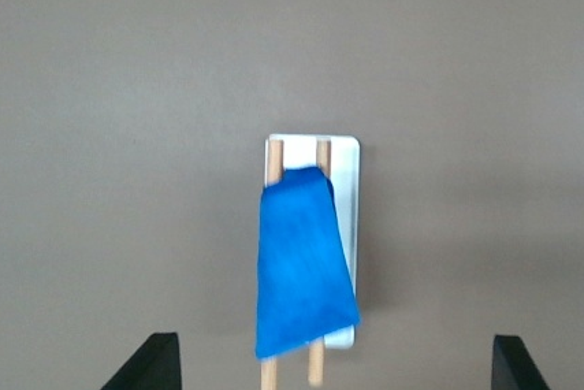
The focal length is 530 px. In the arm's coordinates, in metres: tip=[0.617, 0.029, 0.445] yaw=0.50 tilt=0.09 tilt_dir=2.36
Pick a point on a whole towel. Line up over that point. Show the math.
Whole towel: at (305, 301)
Spot straight below the gripper: (372, 220)
Offset right in the picture ≈ -0.059 m
Offset up in the picture ≈ -0.059 m
Picture right, in the arm's axes = (cos(yaw), sin(yaw)) = (cos(0.50), sin(0.50)) = (0.878, 0.479)
Picture up, in the arm's axes = (-sin(yaw), cos(yaw)) = (-0.479, 0.878)
Move = offset right * picture right + offset up * picture up = -0.059 * (0.878, 0.479) + (-0.059) * (-0.479, 0.878) = (-0.024, -0.080) m
Target = tip + move = (0.617, 0.029) + (-0.024, -0.080) = (0.593, -0.051) m
Distance to move = sqrt((-0.024)^2 + (-0.080)^2) = 0.084 m
Lined up to begin with (within 0.02 m)? 0.084 >= 0.02, so no
